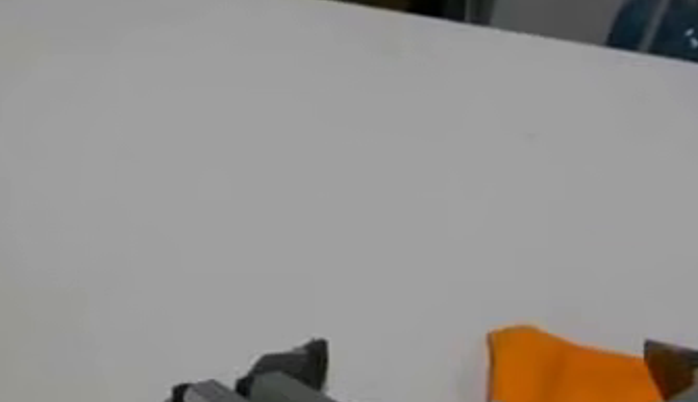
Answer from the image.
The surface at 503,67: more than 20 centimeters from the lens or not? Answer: yes
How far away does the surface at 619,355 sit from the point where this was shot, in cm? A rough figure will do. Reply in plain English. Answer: Looks like 24 centimeters.
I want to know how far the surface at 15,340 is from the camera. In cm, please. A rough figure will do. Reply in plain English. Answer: Around 23 centimeters.
